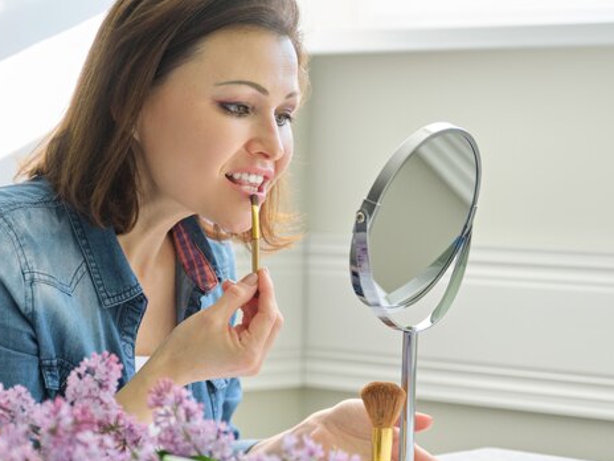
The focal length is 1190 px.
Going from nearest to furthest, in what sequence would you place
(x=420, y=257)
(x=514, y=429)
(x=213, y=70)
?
(x=420, y=257) < (x=213, y=70) < (x=514, y=429)

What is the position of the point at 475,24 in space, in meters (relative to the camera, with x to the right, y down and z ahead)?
(0.32, -0.39, 2.27)

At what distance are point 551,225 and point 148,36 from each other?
42.8 inches

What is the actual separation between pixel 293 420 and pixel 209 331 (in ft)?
4.40

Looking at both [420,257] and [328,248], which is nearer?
[420,257]

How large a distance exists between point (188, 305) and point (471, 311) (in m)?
0.83

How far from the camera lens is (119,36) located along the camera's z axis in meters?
1.44

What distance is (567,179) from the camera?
7.37ft

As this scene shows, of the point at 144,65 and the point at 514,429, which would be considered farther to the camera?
the point at 514,429

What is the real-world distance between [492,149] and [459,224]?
1.25 m

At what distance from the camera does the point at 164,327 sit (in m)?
1.63

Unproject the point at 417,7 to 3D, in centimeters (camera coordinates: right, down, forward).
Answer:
(22, -44, 236)

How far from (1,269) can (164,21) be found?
0.35 meters

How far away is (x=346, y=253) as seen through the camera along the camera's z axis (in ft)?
8.10

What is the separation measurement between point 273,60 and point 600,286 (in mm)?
1025

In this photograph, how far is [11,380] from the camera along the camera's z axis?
51.6 inches

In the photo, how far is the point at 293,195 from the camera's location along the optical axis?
250 cm

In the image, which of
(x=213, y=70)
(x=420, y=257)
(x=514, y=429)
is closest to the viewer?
(x=420, y=257)

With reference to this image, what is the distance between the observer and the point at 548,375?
2251 mm

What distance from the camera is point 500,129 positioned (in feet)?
7.56

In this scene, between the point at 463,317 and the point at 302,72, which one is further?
the point at 463,317

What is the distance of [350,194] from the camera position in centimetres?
249

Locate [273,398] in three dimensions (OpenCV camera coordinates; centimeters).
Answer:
(-7, 35, 251)
